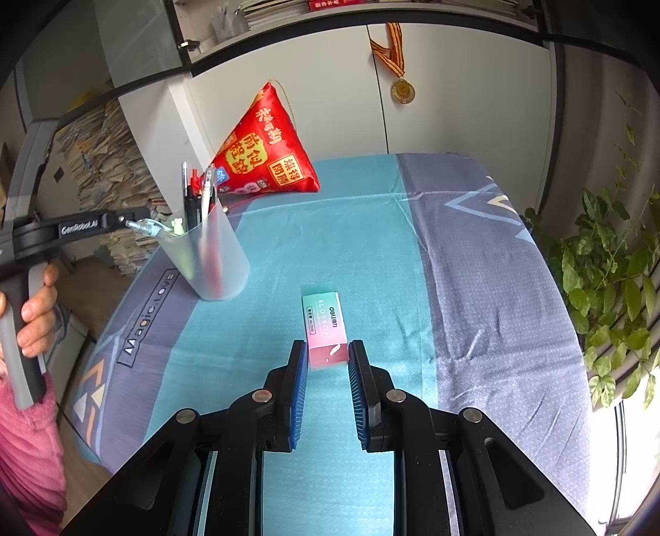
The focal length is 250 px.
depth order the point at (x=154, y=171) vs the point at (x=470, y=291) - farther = point at (x=154, y=171)
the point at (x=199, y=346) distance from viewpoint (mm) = 226
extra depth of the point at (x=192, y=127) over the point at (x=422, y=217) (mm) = 289
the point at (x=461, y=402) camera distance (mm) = 146
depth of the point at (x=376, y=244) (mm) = 275
